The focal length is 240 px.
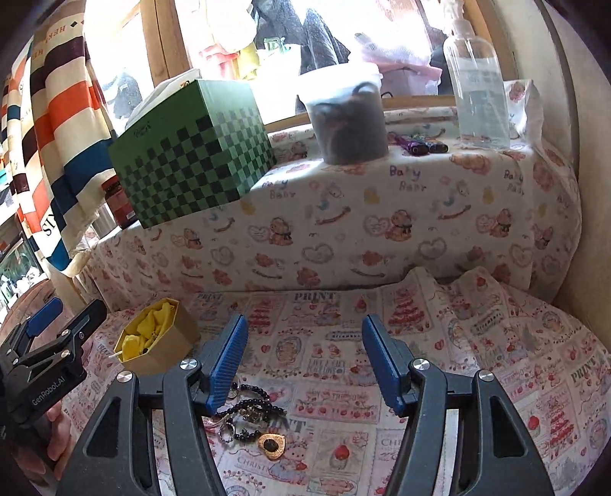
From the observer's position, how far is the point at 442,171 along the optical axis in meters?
0.189

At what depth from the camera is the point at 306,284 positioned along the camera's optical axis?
1.012 ft

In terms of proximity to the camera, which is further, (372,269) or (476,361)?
(372,269)

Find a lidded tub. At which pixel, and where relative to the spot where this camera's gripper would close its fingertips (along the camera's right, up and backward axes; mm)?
(349, 118), offset (42, 173, -69)

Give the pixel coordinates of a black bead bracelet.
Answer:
(252, 408)

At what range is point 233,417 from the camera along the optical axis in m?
0.170

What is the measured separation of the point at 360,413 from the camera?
6.08 inches

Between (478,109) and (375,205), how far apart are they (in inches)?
7.36

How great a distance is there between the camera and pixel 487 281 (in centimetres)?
20.1

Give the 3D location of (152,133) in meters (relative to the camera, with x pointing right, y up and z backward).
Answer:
(-0.163, 0.133, -0.185)

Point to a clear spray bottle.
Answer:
(479, 84)

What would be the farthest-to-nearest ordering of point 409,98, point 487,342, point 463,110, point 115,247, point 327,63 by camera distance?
point 327,63
point 115,247
point 409,98
point 463,110
point 487,342

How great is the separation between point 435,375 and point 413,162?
194 mm

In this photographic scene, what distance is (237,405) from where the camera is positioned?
0.170 meters

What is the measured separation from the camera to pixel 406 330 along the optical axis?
0.209 meters

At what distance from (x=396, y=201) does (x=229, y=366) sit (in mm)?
207

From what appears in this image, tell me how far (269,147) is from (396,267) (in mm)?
236

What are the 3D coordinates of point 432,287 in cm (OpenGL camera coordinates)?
(12.8, -3.1, -21.2)

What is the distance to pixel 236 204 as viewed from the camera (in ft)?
0.831

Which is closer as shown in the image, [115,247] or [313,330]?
[313,330]

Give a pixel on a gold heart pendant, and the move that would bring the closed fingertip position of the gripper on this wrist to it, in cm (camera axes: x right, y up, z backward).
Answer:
(272, 445), offset (-2.7, -11.1, -1.0)
